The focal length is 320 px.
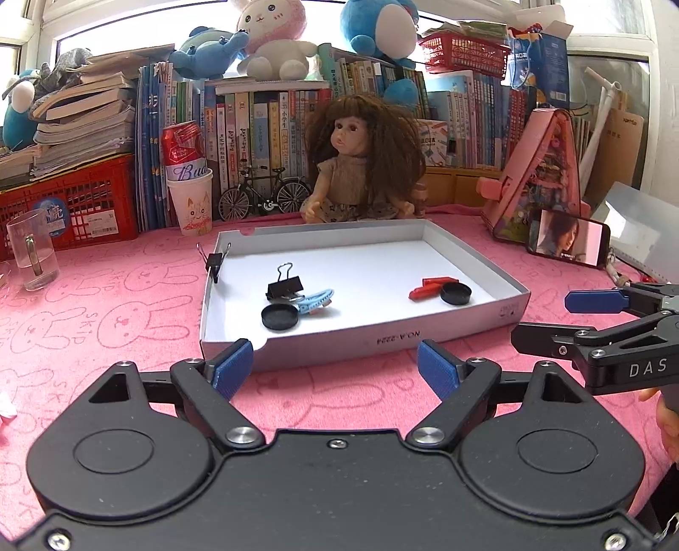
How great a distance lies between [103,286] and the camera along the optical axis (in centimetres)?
32.0

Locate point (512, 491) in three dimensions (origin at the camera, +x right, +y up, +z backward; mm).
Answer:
(31, -39, -38)

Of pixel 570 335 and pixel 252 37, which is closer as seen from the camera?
pixel 570 335

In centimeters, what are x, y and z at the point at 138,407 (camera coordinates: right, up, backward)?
(-4.9, -3.4, -6.1)

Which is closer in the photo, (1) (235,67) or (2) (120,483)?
(2) (120,483)

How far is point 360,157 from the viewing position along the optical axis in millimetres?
481

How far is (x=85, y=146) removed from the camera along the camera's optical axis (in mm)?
371

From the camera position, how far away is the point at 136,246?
0.443 metres

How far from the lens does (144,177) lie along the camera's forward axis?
46.1cm

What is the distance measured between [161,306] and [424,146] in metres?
0.547

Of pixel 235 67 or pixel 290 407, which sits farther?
pixel 235 67

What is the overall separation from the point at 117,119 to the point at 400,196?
0.488 m

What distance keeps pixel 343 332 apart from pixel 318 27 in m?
0.672

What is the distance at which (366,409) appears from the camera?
199 mm

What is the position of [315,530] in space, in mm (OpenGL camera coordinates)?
(-3, -40, -36)

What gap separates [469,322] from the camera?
0.260m

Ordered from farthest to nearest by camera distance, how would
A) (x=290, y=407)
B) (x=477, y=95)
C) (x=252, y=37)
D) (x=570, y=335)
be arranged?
(x=477, y=95) → (x=252, y=37) → (x=290, y=407) → (x=570, y=335)

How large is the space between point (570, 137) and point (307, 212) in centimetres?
45.4

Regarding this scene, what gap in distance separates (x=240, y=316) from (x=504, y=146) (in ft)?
2.404

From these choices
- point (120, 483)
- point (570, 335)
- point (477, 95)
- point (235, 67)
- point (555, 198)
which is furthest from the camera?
point (477, 95)

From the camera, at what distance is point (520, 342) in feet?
0.535

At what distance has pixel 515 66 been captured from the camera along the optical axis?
0.622 meters

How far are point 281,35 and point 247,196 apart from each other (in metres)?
0.343
